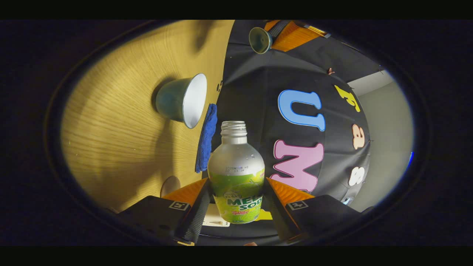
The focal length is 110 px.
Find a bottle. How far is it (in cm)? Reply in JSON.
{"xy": [235, 168], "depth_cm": 10.5}
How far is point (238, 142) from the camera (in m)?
0.119
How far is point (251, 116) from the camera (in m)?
0.575
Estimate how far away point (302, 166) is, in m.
0.511
